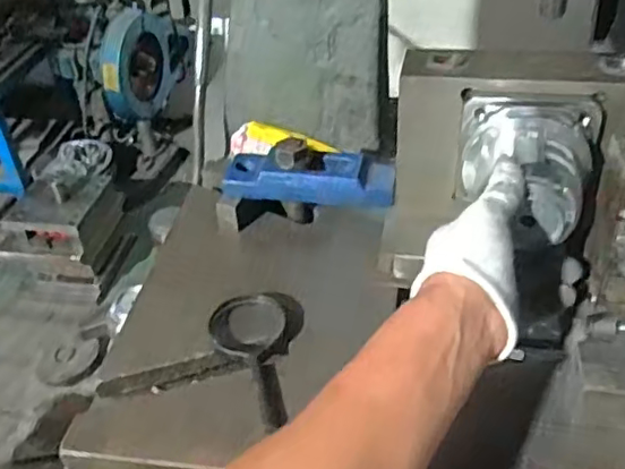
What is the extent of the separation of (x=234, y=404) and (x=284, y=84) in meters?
0.353

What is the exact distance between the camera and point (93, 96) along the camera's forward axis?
5.920 ft

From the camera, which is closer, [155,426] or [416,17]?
[155,426]

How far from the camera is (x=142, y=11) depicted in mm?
1652

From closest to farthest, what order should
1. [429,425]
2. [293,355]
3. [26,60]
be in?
[429,425], [293,355], [26,60]

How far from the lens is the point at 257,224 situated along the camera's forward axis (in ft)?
2.095

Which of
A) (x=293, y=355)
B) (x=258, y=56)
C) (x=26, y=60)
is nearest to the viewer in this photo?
(x=293, y=355)

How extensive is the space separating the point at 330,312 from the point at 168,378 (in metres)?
0.144

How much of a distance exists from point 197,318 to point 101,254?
1.151 meters

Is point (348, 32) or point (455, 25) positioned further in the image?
point (455, 25)

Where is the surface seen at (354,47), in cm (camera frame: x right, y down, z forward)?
(4.2, -18.5, 64.5)

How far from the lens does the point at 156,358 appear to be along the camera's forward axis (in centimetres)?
51.5

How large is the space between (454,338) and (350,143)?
1.299ft

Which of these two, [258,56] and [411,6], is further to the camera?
[411,6]

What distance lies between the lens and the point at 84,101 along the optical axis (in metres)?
1.808

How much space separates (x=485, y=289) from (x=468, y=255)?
22 mm

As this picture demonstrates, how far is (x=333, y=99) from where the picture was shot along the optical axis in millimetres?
685

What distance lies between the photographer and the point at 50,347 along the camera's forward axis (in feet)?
4.838

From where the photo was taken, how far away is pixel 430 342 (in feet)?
1.134

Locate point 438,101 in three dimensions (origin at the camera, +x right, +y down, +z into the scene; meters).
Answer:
(0.098, -0.103, 0.507)

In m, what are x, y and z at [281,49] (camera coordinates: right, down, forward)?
(-0.031, -0.187, 0.658)

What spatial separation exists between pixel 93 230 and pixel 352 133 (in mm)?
1059

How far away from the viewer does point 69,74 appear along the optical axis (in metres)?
1.776
